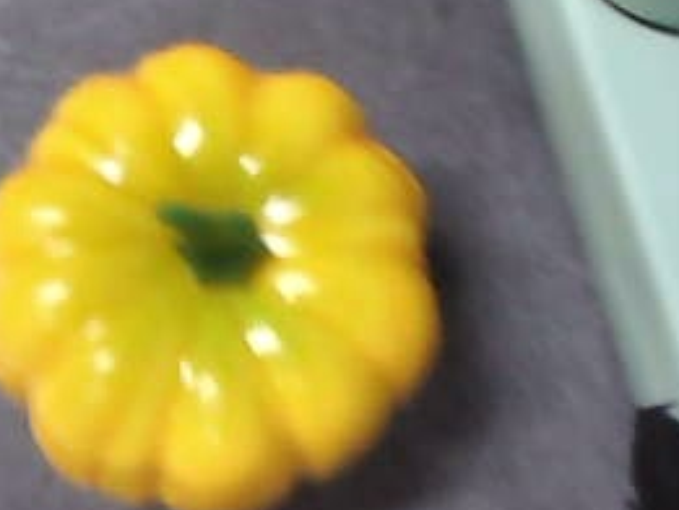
Using depth, how far is the point at (472, 115) from the point at (448, 149)?
1.0 centimetres
Estimate the true distance between the point at (128, 425) and the point at (505, 323).
A: 3.1 centimetres
B: 1.7 centimetres
C: 5.4 centimetres
D: 9.6 centimetres
D
Estimate the distance between the camera and the point at (505, 323).
A: 23.9 centimetres
B: 7.6 centimetres
C: 13.5 centimetres
D: 4.3 centimetres
A
For this image, determine the depth of the point at (128, 425).
A: 8.6 centimetres
B: 16.7 centimetres
B
depth check: the point at (58, 42) beyond the point at (571, 118)?
A: Yes
B: No
A
Please report the distance between the lens and the point at (152, 35).
A: 24.9 centimetres
B: 16.7 centimetres
A
At what distance from the camera does the point at (448, 149) appear?
A: 12.1 centimetres
B: 24.8 centimetres
B
Does the point at (472, 115) sit beyond the 20 centimetres mark from the camera?
A: Yes
B: No
A
